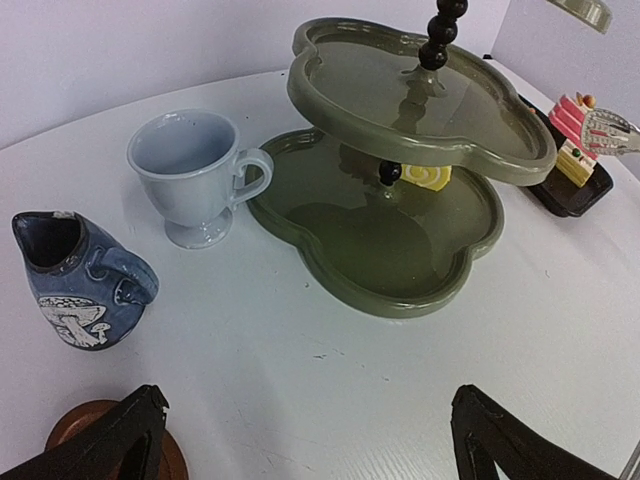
### Facing the camera, which way do I nudge the yellow roll @ 428,176 so it gets nearer the small blue cup @ 80,280, my left or right?
[A] left
[B] right
[B]

### If something were placed exactly halfway between the small blue cup @ 80,280 and the yellow roll @ 428,176, would it appear to the left of the small blue cup @ 80,280?
[A] no
[B] yes
[A]

### If y coordinates were measured upward from the bottom edge of the photo, which of the yellow roll @ 428,176 or the small blue cup @ 80,280 would have the smaller y?
[A] the yellow roll
[B] the small blue cup
[B]

### Suppose a radar at the camera lens pinged once. Would the echo off the small blue cup @ 80,280 arrive before the echo off the yellow roll @ 428,176?
[A] yes
[B] no
[A]

